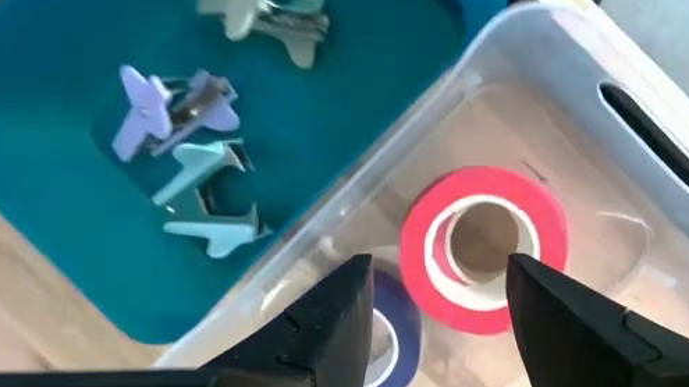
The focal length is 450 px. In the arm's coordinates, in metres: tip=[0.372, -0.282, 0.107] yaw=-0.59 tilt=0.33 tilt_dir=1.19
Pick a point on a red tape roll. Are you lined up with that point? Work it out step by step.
Red tape roll: at (465, 304)
Where the gripper would land: (443, 235)
Gap right in the picture ≈ 0.009 m
Gap up in the picture ≈ -0.025 m
Picture right, in the arm's axes = (cos(yaw), sin(yaw)) = (cos(-0.59), sin(-0.59)) = (0.831, -0.556)
Picture up, in the arm's axes = (-sin(yaw), cos(yaw)) = (0.556, 0.831)
Move = gap right × picture right + gap up × picture up = 0.009 × (0.831, -0.556) + (-0.025) × (0.556, 0.831) = (-0.006, -0.026) m
Target = tip + move = (0.372, -0.282) + (-0.006, -0.026) = (0.366, -0.308) m
Distance to move = √((-0.006)² + (-0.026)²) = 0.027 m
Lined up (within 0.02 m)? 0.027 ≥ 0.02, so no
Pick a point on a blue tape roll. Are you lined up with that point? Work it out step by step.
Blue tape roll: at (390, 373)
Where the gripper would land: (443, 235)
Gap right in the picture ≈ -0.023 m
Gap up in the picture ≈ -0.063 m
Picture right, in the arm's axes = (cos(yaw), sin(yaw)) = (cos(-0.59), sin(-0.59)) = (0.831, -0.556)
Picture up, in the arm's axes = (-sin(yaw), cos(yaw)) = (0.556, 0.831)
Move = gap right × picture right + gap up × picture up = -0.023 × (0.831, -0.556) + (-0.063) × (0.556, 0.831) = (-0.054, -0.040) m
Target = tip + move = (0.372, -0.282) + (-0.054, -0.040) = (0.318, -0.322) m
Distance to move = √((-0.054)² + (-0.040)²) = 0.067 m
Lined up (within 0.02 m)? 0.067 ≥ 0.02, so no
